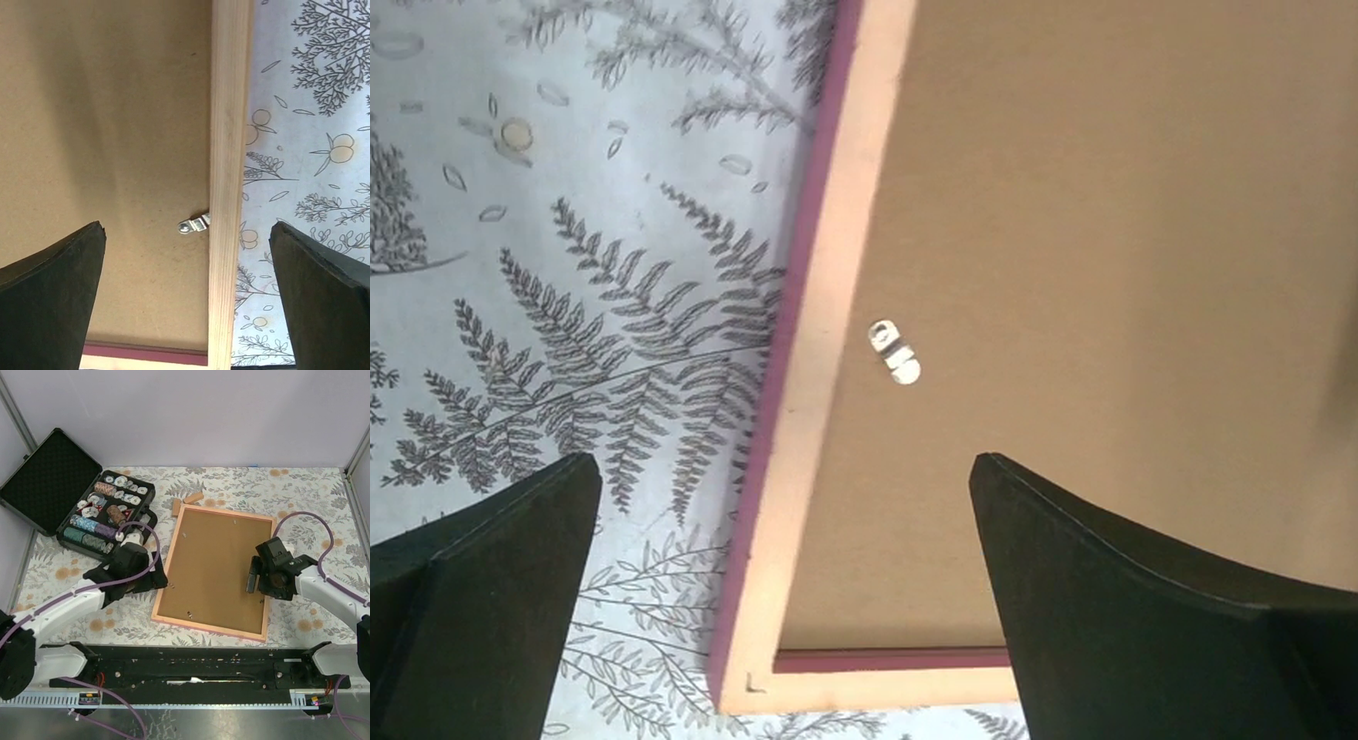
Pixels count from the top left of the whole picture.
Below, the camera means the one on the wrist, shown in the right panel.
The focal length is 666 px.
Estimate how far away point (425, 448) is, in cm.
17.9
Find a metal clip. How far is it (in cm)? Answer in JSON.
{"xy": [895, 352], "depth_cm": 21.1}
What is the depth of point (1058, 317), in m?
0.228
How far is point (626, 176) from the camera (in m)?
0.182
